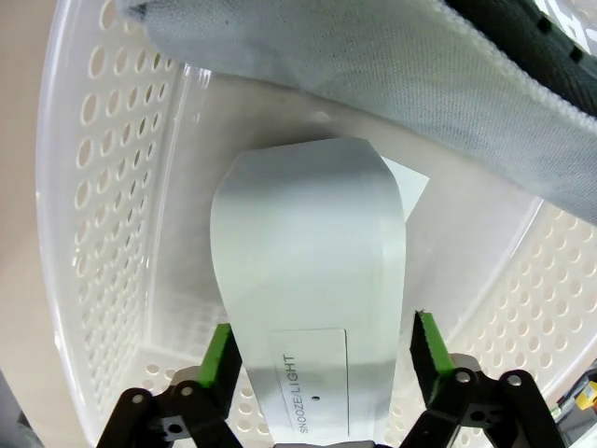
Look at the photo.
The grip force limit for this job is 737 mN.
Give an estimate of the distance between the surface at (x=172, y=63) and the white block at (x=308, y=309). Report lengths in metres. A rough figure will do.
0.10 m.
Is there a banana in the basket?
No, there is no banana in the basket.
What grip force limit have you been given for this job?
The grip force limit is 737 mN.
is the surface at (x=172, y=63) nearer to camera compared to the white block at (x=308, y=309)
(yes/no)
No.
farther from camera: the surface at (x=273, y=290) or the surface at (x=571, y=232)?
The surface at (x=571, y=232).
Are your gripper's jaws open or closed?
Open
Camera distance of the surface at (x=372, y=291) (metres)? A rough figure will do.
0.08 m.
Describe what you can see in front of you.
A white plastic basket with perforated sides holds a smooth white device with a button labelled SNOOZE/LIGHT. Grey fabric lies across the upper part of the view, and two black gripper fingers with green pads reach in from the bottom.
